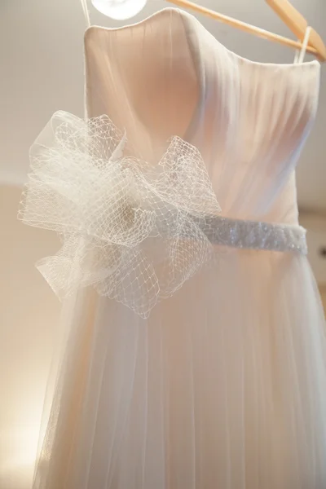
Looking at the picture, what's the actual width of the beaded belt at <255, 235>? -> 42 mm
Does the tulle bow at <117, 213> stretch wider than 100 mm? -> yes
Checking: how far is the tulle bow at <117, 213> from my camera right now? -> 841 mm
